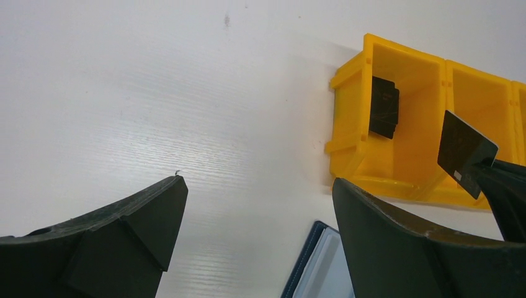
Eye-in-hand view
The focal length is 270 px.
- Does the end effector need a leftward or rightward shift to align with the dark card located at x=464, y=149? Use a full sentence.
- Aligning the TCP with the dark card located at x=464, y=149 requires a shift to the right.
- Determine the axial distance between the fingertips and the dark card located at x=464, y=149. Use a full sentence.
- The remaining forward travel before the fingers are even with the dark card located at x=464, y=149 is 0.07 m.
